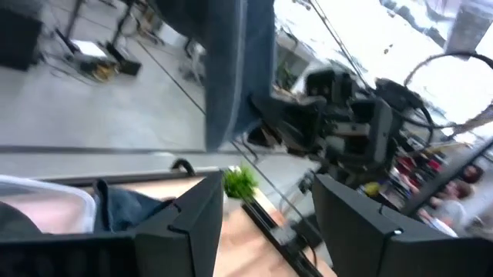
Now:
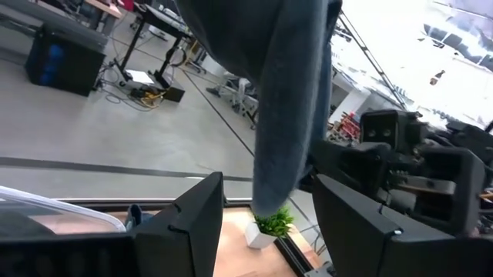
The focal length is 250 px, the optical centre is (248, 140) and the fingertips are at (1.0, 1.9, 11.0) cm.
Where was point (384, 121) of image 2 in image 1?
[323, 80]
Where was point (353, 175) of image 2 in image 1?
[296, 125]
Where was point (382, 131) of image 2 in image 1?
[323, 89]
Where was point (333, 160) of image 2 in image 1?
[279, 114]
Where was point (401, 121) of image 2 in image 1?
[337, 79]
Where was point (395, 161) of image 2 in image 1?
[330, 113]
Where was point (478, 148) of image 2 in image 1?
[395, 98]
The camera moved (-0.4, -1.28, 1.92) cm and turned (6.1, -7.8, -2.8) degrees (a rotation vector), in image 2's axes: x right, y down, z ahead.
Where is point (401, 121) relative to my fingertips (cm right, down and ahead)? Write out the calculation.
Match in image 1: (337, 79)
Lens distortion: small, but there's too little parallax to triangulate reliably
Estimated depth ≈ 25.1 cm
Right of the camera = (x − centre x) × depth ÷ focal length = (401 − 248) × 25.1 ÷ 250 = 15.4 cm
Down from the camera = (y − centre y) × depth ÷ focal length = (121 − 140) × 25.1 ÷ 250 = -1.9 cm
Offset = (right, down, depth) − fingertips = (15.4, -1.9, 25.1) − (1.0, 1.9, 11.0) = (14.4, -3.8, 14.1) cm
Is that point where the fingertips would close? no
